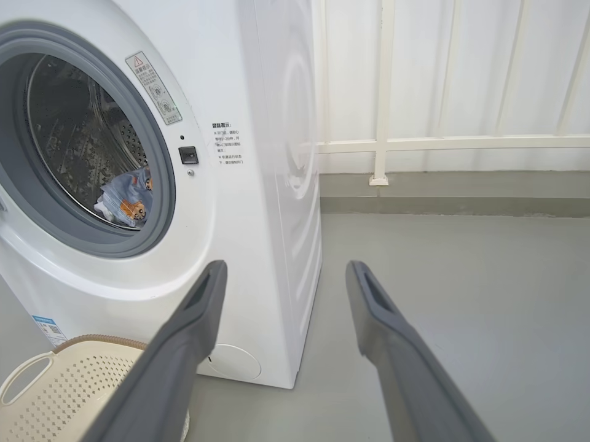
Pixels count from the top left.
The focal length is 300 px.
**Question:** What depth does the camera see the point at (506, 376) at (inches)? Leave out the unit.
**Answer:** 21.2

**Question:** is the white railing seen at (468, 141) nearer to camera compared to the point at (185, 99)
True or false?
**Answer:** False

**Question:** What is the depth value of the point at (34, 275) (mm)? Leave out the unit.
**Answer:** 509

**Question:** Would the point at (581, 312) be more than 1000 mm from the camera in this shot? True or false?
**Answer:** False

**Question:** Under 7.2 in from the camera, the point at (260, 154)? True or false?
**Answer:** False

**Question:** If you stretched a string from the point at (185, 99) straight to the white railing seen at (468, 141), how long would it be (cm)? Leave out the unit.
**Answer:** 98.3

